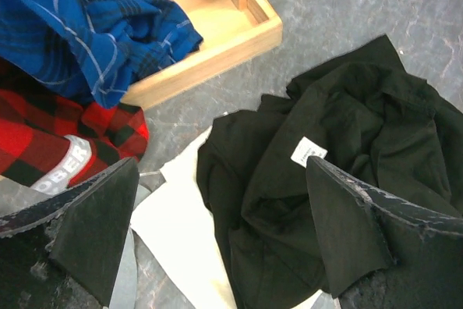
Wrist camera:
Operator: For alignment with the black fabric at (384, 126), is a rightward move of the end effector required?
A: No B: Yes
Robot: B
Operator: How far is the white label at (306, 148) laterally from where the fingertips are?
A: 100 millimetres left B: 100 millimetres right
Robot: B
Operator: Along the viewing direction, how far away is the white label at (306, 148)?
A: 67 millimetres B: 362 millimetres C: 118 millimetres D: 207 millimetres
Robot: B
